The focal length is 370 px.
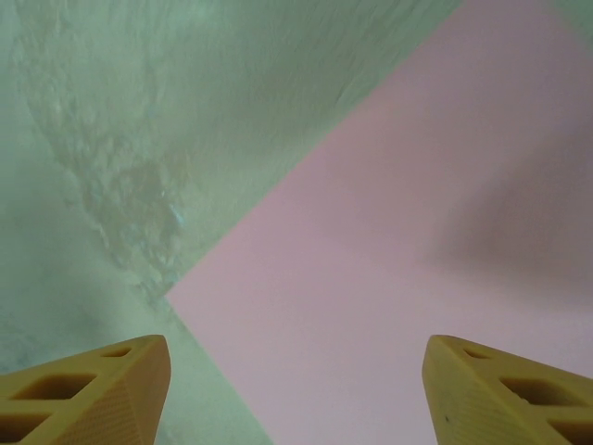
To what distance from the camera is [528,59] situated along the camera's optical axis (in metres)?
0.084

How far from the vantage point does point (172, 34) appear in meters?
0.135

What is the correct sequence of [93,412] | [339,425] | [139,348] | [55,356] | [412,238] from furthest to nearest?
[55,356] > [339,425] > [412,238] > [139,348] > [93,412]

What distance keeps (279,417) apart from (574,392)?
15.0cm

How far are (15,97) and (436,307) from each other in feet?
0.811

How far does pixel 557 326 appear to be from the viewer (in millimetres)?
101

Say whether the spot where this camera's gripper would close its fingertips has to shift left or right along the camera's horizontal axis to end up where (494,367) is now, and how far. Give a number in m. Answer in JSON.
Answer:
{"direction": "right", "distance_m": 0.040}

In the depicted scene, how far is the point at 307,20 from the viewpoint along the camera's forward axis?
108 millimetres

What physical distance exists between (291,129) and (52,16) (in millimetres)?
135

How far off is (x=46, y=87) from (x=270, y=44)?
0.467 ft

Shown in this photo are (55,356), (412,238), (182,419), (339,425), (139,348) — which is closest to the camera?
(139,348)

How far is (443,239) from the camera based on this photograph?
11.0cm

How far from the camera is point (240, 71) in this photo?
12.6 cm

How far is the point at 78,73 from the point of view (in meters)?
0.172

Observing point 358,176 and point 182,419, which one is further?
point 182,419

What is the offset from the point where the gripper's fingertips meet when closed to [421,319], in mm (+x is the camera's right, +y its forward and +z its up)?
(42, 29, 0)

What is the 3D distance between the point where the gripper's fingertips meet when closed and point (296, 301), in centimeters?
5.6

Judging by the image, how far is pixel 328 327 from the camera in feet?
0.478

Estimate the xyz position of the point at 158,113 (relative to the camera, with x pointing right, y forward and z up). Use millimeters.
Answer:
(-57, 153, 45)

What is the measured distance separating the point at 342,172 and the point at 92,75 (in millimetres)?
130

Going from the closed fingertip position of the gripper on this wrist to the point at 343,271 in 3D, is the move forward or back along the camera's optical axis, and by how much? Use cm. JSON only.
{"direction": "forward", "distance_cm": 3.9}

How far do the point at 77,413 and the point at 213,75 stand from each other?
0.112m

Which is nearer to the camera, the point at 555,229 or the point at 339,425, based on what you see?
the point at 555,229

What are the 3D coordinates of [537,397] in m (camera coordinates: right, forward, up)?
(0.049, 0.072, -0.035)

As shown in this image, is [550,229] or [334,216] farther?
[334,216]

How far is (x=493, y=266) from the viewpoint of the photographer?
105 millimetres

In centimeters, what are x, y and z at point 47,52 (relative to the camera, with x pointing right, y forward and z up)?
(-12.2, 17.8, 8.3)
